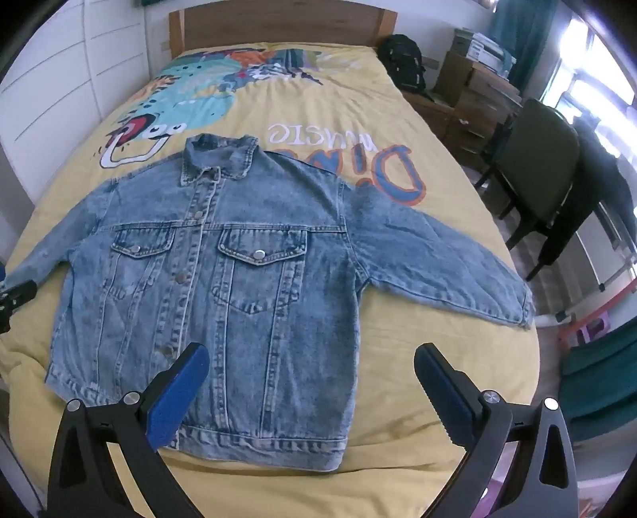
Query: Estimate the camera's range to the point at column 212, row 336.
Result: Roughly 28.3 centimetres
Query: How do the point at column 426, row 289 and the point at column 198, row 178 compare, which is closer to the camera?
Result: The point at column 426, row 289
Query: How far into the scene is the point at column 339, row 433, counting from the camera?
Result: Roughly 23.4 centimetres
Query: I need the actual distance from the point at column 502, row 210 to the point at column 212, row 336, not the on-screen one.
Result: Roughly 179.2 centimetres
